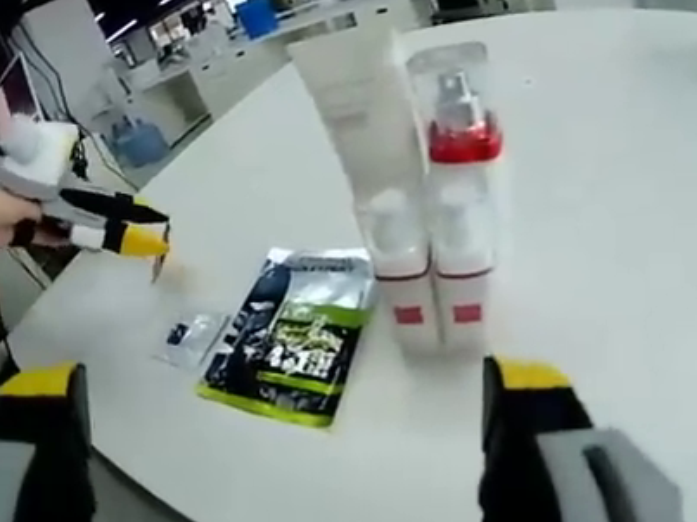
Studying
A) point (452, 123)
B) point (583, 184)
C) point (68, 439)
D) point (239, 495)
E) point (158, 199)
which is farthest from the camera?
point (158, 199)

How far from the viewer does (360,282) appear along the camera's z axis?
291 mm

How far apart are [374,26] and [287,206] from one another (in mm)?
287

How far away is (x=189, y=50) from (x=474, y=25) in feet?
9.134

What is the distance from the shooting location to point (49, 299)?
43.0cm

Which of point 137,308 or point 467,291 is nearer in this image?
point 467,291

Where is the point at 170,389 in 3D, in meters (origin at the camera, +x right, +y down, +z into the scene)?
(-0.140, 0.112, 0.261)

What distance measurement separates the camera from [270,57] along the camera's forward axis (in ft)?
7.804

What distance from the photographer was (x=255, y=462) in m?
0.202

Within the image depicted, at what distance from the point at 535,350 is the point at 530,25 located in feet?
2.813

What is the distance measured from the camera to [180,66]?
8.824ft

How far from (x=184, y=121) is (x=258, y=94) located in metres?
2.962

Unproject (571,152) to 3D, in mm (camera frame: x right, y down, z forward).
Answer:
(241, -100, 320)

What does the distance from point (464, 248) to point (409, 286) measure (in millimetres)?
35

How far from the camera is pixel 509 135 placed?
1.233ft

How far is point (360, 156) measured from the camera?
190 millimetres

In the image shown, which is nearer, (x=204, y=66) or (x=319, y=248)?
(x=319, y=248)

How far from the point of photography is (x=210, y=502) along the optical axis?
184 mm

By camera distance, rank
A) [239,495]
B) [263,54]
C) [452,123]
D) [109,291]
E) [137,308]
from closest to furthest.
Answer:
[452,123] → [239,495] → [137,308] → [109,291] → [263,54]

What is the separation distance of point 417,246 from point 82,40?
15.033ft

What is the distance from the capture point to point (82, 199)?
0.302 metres

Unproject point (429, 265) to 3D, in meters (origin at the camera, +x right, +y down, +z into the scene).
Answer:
(0.040, 0.003, 0.174)

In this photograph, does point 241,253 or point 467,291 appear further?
point 241,253
